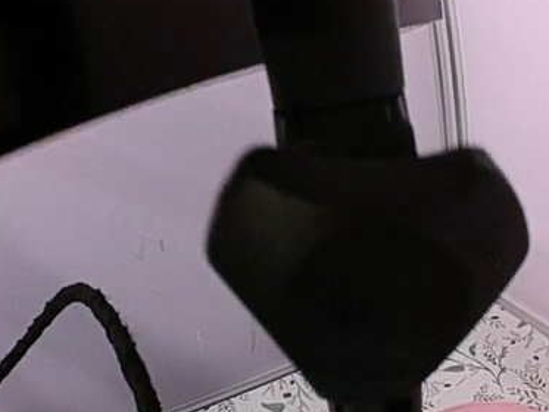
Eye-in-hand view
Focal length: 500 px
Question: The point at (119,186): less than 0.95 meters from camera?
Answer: yep

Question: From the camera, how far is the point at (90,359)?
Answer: 0.616 meters

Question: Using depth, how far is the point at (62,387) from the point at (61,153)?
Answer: 0.316 meters

